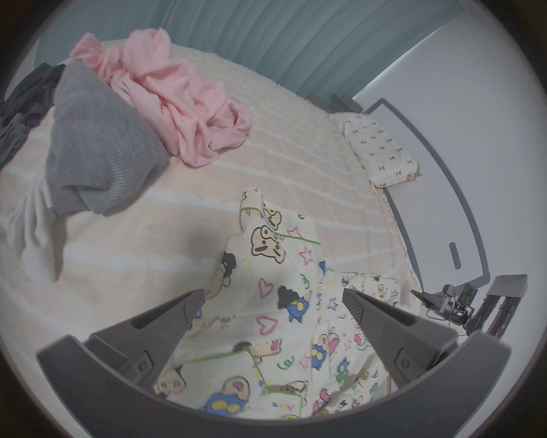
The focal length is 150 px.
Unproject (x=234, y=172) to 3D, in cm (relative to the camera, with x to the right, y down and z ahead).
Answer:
(-6.0, -7.4, 22.2)

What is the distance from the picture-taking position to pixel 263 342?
0.138 metres

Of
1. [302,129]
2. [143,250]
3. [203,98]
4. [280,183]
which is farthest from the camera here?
[302,129]

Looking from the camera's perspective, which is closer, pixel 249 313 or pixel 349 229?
pixel 249 313

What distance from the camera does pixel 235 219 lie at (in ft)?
0.616

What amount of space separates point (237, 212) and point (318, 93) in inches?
63.49

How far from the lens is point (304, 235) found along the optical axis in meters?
0.245

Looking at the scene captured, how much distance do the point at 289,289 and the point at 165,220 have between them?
0.559ft

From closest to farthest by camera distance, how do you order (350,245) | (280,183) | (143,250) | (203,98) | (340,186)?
(143,250), (203,98), (280,183), (350,245), (340,186)

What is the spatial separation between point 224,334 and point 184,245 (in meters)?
0.102

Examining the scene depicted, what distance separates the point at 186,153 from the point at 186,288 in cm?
15.5

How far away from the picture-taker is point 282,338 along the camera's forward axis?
0.495 feet

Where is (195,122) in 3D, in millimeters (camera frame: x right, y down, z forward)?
(-94, -118, 147)

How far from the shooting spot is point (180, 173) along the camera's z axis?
0.170 meters

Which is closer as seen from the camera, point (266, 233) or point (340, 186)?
point (266, 233)

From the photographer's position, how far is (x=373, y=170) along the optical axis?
69.1cm

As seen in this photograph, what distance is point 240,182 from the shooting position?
21.9 cm

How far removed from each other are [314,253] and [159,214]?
0.228 m

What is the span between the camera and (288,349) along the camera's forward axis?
148mm

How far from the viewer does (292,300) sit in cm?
17.6

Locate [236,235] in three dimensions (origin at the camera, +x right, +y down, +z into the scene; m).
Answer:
(-0.045, 0.020, 0.178)

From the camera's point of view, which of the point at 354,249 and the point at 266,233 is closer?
the point at 266,233

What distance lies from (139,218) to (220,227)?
0.092 meters
